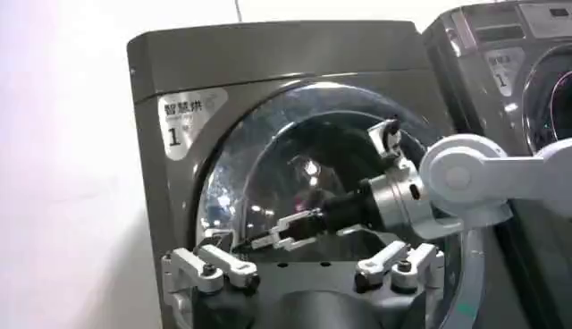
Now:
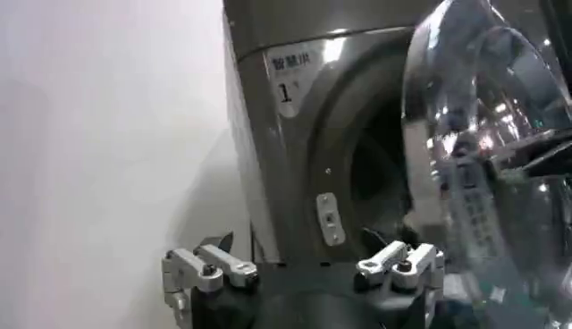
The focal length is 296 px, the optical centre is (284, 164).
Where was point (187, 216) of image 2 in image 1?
[125, 256]
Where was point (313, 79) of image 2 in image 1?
[203, 124]
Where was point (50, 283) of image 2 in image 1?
out of view
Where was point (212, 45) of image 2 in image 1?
hidden
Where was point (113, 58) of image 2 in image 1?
[63, 96]
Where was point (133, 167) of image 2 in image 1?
[72, 205]
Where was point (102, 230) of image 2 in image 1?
[29, 272]
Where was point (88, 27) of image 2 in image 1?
[40, 66]
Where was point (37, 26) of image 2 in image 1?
out of view
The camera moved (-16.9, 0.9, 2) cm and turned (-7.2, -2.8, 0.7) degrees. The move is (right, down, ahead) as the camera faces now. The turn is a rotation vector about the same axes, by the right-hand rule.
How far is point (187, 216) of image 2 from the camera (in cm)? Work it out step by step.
Same point in image 1: (125, 256)
Lens distortion: small
Corrected for the turn = (125, 256) rotated by (7.2, 2.8, -0.7) degrees = (148, 217)
Disparity in x = 148 − 187 = -39 px
Pixels from centre = 148 − 284 = -136 px
Depth = (focal length × move right − pixels from centre × move ahead) ÷ disparity = (296 × (-16.9) − (-136) × 2) ÷ (-39) = (-5002.4 − (-272)) ÷ (-39) = -4730.4 ÷ (-39) = 121.3 cm
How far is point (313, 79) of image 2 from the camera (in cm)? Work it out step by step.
Same point in image 1: (203, 124)
Lens distortion: small
Corrected for the turn = (203, 124) rotated by (7.2, 2.8, -0.7) degrees = (216, 87)
Disparity in x = 216 − 313 = -97 px
Pixels from centre = 216 − 284 = -68 px
Depth = (focal length × move right − pixels from centre × move ahead) ÷ disparity = (296 × (-16.9) − (-68) × 2) ÷ (-97) = (-5002.4 − (-136)) ÷ (-97) = -4866.4 ÷ (-97) = 50.2 cm
